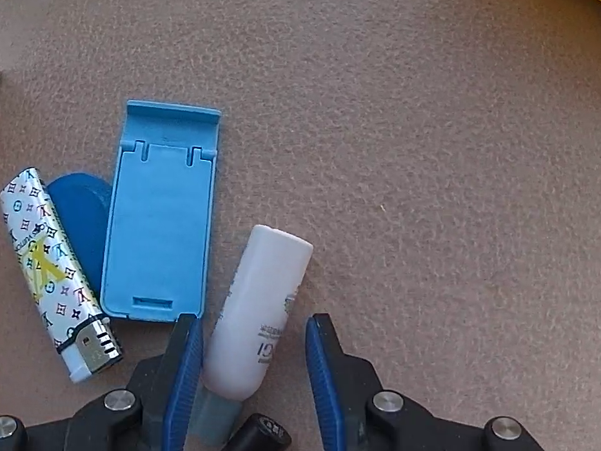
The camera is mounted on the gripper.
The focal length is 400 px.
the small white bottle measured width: 2 centimetres
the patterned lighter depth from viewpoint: 12 centimetres
